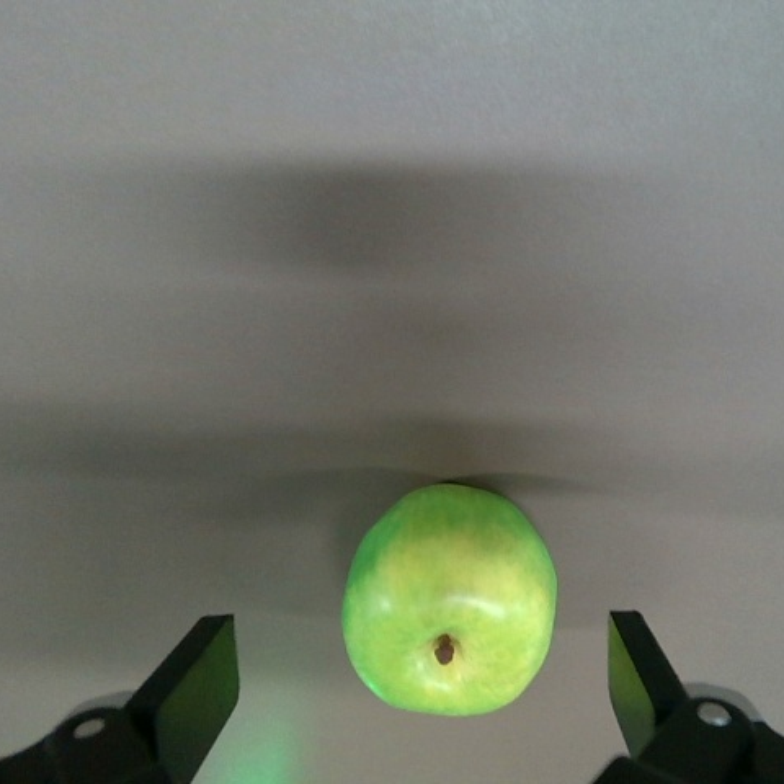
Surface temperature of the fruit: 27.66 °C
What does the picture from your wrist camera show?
A single green apple sits on a plain grey surface, with two dark gripper fingers at the bottom corners of the view.
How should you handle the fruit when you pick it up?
Grip it gently around its sides so you don't bruise it.
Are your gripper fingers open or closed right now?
They are open.
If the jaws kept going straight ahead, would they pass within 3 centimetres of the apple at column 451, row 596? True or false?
true
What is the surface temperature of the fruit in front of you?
27.66 °C
